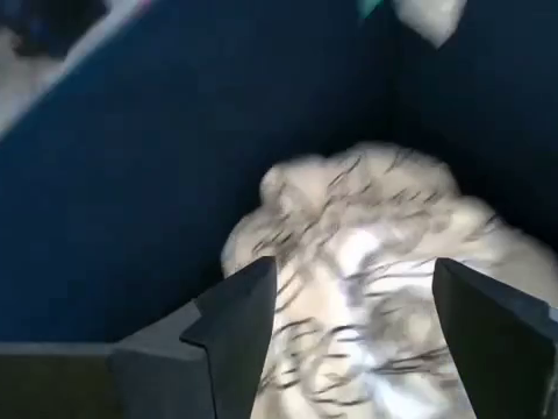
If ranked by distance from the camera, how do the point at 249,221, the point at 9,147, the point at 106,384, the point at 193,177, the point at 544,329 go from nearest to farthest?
the point at 106,384 < the point at 544,329 < the point at 9,147 < the point at 193,177 < the point at 249,221

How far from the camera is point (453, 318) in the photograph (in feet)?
0.288

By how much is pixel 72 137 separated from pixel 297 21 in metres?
0.132

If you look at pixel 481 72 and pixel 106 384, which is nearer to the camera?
pixel 106 384

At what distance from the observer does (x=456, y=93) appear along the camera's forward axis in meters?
0.249

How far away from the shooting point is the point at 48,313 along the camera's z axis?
0.227 m

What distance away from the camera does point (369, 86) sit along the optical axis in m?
0.282

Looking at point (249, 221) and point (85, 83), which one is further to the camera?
point (249, 221)

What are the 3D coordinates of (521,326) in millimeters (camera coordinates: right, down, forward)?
(43, 21, 62)

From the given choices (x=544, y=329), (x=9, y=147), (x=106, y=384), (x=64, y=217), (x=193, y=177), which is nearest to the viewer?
(x=106, y=384)

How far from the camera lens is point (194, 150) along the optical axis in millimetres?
226

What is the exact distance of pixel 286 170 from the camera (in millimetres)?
260

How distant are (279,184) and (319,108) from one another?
6.2cm

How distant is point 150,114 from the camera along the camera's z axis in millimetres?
195

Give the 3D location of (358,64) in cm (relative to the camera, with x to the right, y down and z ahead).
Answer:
(5.6, -10.2, 26.1)

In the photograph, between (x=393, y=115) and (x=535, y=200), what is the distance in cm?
13.3

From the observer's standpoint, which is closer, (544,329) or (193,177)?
(544,329)

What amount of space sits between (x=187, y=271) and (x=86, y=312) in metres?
0.071

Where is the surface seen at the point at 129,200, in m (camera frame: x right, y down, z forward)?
(-0.082, -0.005, 0.217)

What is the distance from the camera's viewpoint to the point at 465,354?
0.083m

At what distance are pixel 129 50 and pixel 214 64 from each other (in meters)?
0.043

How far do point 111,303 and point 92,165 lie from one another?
10.6 cm

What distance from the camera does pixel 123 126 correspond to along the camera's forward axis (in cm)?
18.9
